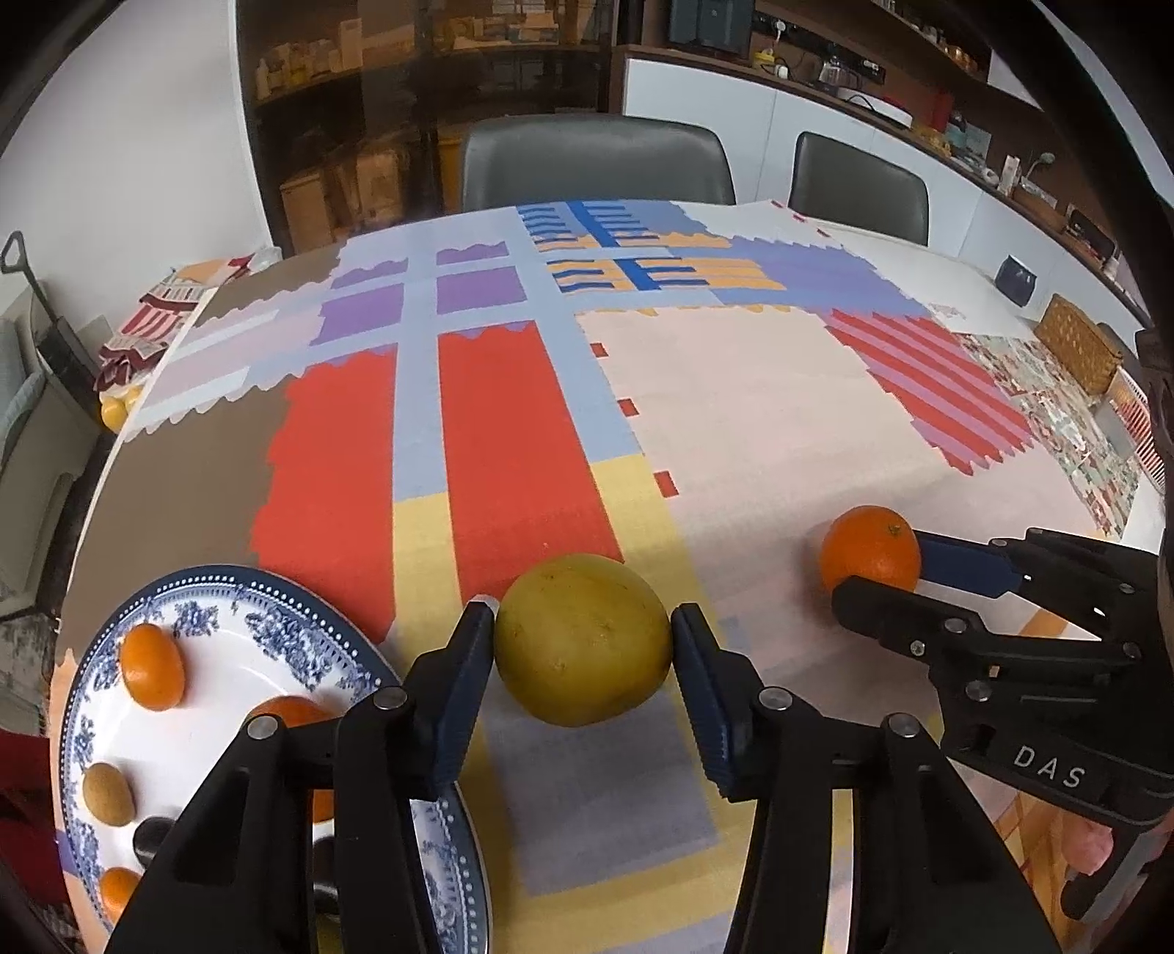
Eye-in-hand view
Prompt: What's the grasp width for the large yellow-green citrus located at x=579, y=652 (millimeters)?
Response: ~46 mm

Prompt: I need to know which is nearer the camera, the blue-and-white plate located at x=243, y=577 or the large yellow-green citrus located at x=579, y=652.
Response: the large yellow-green citrus

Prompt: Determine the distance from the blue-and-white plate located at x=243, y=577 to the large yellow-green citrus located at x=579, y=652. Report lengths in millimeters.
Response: ~138 mm

